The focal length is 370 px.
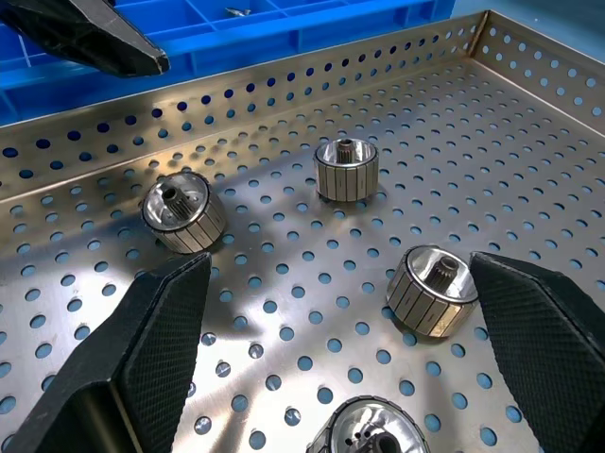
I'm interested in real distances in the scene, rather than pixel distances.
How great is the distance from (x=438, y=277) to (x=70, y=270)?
17.4 cm

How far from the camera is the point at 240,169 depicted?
0.782 feet

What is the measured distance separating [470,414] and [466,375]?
0.016 meters

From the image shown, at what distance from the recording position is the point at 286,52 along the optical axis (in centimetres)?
25.1

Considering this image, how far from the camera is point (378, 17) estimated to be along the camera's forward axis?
0.884 feet

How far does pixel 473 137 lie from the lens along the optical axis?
0.270 meters

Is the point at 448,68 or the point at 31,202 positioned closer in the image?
the point at 31,202

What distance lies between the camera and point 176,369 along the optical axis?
7.5cm

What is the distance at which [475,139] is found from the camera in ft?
0.881

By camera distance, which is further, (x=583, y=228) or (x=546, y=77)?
(x=546, y=77)

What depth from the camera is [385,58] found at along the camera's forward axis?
0.963 feet

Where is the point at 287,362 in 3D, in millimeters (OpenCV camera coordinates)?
(-4, 58, 161)

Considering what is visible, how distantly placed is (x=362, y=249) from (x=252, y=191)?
7.4 cm

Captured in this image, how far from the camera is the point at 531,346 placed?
2.98 inches

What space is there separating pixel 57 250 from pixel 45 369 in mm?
63

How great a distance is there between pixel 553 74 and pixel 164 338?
1.149 ft

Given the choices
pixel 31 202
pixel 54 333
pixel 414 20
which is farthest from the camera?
pixel 414 20

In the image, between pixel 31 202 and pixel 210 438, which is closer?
pixel 210 438

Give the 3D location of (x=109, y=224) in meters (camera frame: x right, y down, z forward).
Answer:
(-0.103, -0.003, 0.204)

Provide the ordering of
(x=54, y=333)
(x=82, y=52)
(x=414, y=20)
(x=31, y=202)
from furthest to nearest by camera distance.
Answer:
1. (x=414, y=20)
2. (x=31, y=202)
3. (x=54, y=333)
4. (x=82, y=52)

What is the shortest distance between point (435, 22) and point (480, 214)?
175mm

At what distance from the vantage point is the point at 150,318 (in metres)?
0.067

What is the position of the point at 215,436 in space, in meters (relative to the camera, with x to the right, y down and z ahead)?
(-0.031, 0.079, 0.143)
